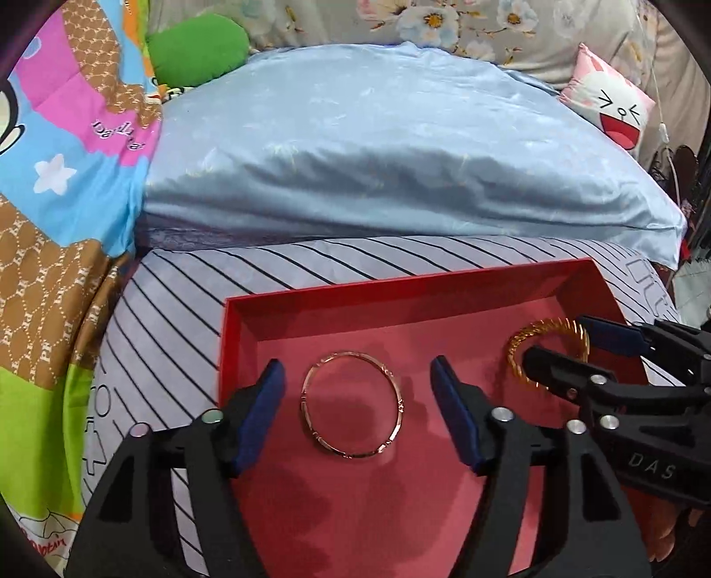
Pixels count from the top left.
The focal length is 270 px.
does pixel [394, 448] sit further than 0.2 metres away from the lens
nope
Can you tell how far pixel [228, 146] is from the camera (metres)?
0.236 metres
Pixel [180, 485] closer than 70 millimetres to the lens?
nope
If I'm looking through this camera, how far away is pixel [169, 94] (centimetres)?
44.0 centimetres
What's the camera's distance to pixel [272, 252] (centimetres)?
20.2 centimetres
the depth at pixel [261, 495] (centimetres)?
10.9 centimetres
